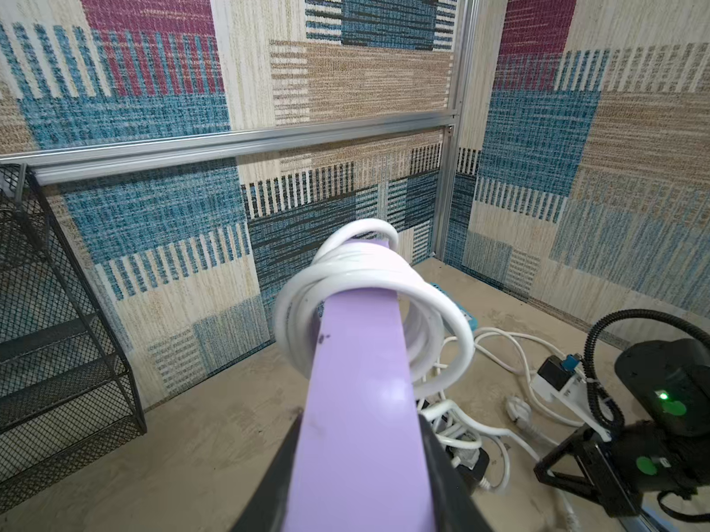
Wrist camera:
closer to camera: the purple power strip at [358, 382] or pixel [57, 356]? purple power strip at [358, 382]
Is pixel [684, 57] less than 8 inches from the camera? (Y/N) N
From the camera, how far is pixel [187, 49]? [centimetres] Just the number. 36.3
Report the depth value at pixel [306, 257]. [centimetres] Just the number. 62.8
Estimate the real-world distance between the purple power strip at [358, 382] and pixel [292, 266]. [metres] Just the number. 0.531
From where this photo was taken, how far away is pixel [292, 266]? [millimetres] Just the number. 609
